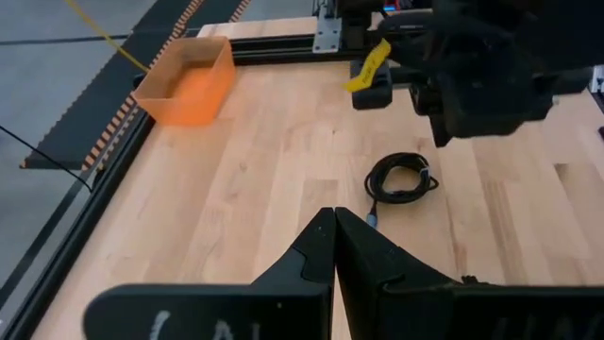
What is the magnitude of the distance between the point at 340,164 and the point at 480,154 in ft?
0.641

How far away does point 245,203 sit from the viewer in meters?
0.429

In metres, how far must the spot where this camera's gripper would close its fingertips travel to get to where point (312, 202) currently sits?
0.305

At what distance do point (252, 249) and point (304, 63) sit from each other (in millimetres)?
390

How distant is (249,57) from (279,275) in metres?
0.623

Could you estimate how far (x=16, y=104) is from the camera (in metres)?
2.218

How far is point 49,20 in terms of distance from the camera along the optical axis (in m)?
3.032

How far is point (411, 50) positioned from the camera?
0.241m

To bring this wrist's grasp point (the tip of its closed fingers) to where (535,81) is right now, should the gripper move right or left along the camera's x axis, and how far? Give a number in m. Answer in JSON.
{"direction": "right", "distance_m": 0.137}

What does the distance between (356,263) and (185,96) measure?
0.598 m

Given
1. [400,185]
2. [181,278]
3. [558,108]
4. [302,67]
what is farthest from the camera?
[302,67]

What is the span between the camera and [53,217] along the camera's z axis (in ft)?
4.964

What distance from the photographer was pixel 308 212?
0.406 m

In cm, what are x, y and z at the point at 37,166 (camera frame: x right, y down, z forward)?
(-157.5, -3.6, 178.1)

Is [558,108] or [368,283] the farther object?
[558,108]

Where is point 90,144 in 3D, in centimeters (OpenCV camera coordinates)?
(-128.8, -17.3, 181.9)

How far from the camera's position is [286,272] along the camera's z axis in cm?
6.3

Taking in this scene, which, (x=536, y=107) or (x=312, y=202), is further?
(x=312, y=202)

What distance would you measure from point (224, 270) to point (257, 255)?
0.044m

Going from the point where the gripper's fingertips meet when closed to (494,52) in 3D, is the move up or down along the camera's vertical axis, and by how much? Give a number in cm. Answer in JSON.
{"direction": "up", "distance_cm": 10.0}

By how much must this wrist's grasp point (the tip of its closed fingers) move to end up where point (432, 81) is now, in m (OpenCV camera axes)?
(0.090, -0.090, 0.127)

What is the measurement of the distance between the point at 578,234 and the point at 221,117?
52.8cm

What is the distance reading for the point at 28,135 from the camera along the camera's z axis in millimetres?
1979

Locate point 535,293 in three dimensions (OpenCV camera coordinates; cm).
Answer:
(2.6, 1.4, 3.4)

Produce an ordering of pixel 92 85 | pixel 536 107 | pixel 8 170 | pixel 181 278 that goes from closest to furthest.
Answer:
pixel 536 107, pixel 181 278, pixel 8 170, pixel 92 85

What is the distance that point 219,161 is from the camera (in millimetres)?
483

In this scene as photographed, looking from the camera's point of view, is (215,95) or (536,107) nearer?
(536,107)
